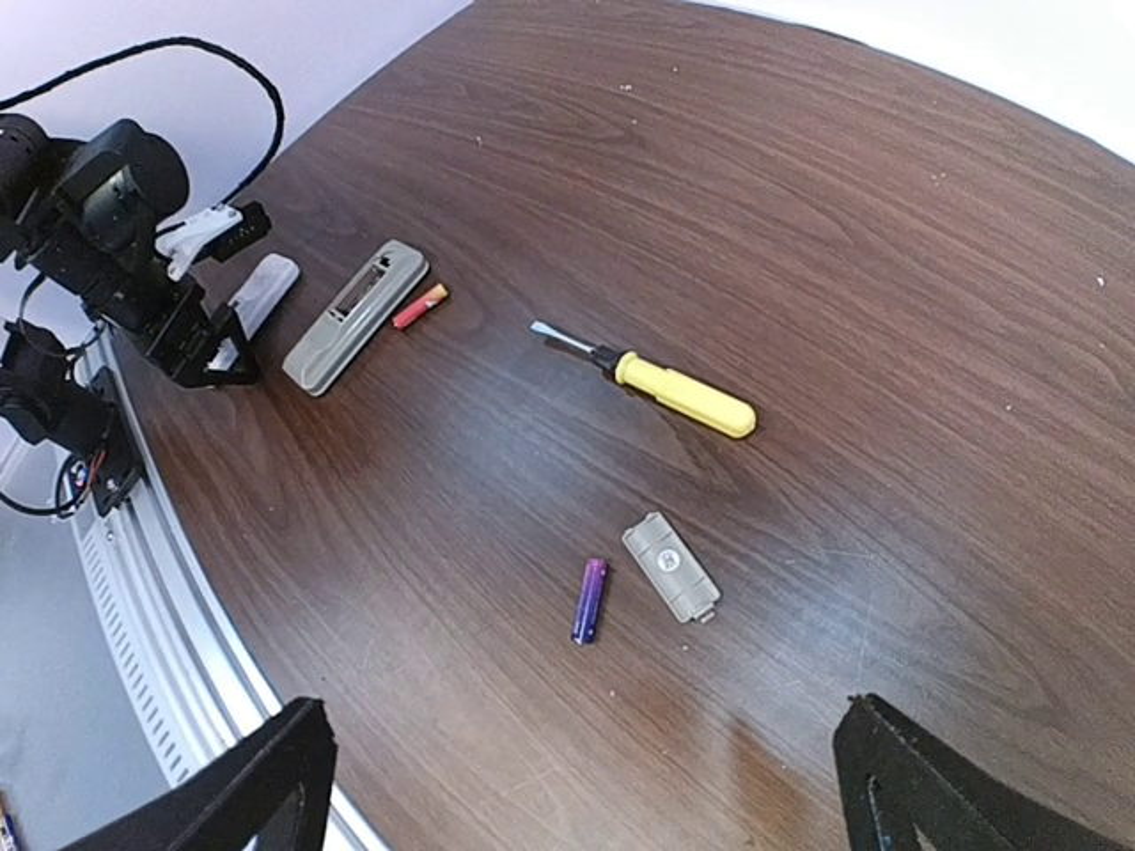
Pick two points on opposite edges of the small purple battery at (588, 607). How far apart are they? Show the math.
True size: about 4.4 cm
Edges: (581, 644), (598, 559)
Apparent size = sqrt((598 - 581)^2 + (644 - 559)^2) = 87 px
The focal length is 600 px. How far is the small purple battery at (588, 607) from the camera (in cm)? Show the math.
Depth = focal length * true size / apparent size = 600 * 4.4 / 87 = 30.3 cm
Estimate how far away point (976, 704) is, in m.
0.221
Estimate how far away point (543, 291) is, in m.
0.396
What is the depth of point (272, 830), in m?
0.074
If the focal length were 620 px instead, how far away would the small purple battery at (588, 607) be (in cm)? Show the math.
Depth = focal length * true size / apparent size = 620 * 4.4 / 87 = 31.4 cm
